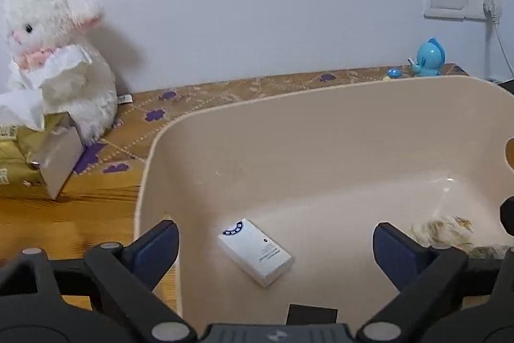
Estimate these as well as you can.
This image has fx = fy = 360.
**Question:** If you pull the white plush toy toward the centre of the photo, on which side of it are you, right or left?
**Answer:** right

**Question:** If I pad the canvas so the white plush toy ends up centred, which side needs the extra padding, right or left?
**Answer:** left

